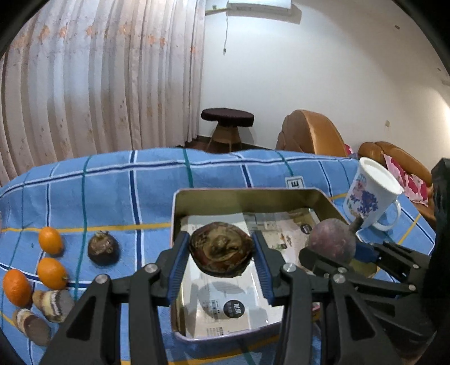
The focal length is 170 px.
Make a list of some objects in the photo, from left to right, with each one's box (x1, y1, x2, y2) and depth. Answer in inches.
1. rectangular metal tray: [171, 188, 346, 344], 7.8 in
2. dark round stool: [201, 108, 254, 152], 72.7 in
3. brown leather sofa: [276, 110, 346, 157], 42.1 in

